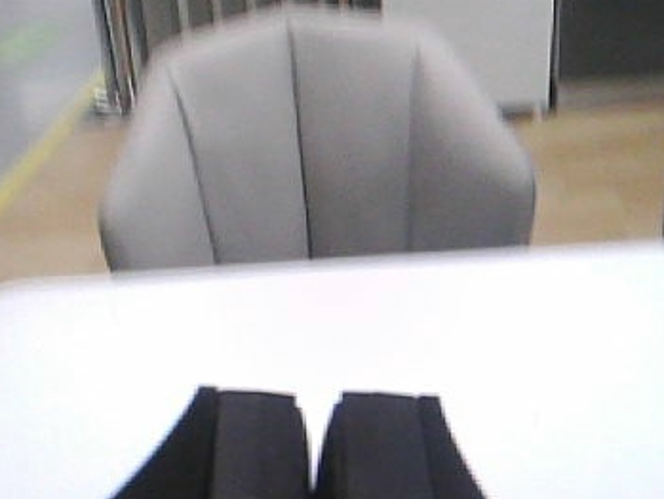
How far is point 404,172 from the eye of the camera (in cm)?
111.9

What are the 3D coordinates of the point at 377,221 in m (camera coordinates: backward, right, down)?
(-1.142, 0.056, -0.034)

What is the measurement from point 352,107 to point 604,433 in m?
0.592

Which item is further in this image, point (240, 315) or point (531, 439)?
point (240, 315)

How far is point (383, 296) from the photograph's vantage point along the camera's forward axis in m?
0.826

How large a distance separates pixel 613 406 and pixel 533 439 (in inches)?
2.72

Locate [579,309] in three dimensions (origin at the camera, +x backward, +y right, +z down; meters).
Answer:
(-0.781, 0.206, 0.050)

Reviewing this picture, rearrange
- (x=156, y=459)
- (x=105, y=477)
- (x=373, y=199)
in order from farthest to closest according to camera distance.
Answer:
(x=373, y=199) → (x=105, y=477) → (x=156, y=459)

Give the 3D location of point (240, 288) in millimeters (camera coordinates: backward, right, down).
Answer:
(-854, -84, 36)

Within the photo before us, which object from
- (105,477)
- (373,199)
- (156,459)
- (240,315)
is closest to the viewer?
(156,459)

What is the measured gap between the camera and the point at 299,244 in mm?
1167

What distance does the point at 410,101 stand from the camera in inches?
43.68

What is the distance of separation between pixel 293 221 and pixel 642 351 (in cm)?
53.6

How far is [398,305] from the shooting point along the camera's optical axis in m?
0.806

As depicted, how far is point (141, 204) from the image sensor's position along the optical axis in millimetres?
1038

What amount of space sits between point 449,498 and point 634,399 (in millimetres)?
613

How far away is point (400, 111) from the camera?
111.2 cm

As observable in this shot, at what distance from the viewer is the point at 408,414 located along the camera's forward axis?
10.9 centimetres

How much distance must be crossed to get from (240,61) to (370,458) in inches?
41.66

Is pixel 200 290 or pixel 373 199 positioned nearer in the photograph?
pixel 200 290

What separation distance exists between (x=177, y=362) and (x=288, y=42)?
527 millimetres

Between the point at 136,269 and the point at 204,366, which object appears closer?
the point at 204,366

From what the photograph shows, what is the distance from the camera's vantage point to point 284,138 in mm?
1140
